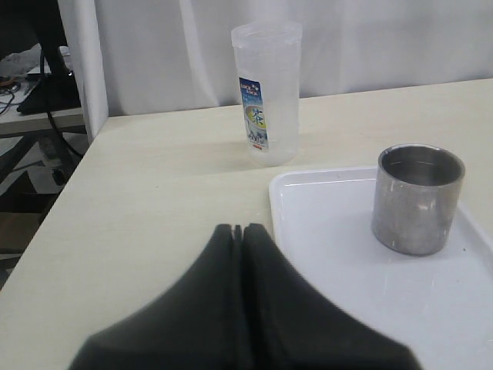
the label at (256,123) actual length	9.3 cm
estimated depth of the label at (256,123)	47.5 cm
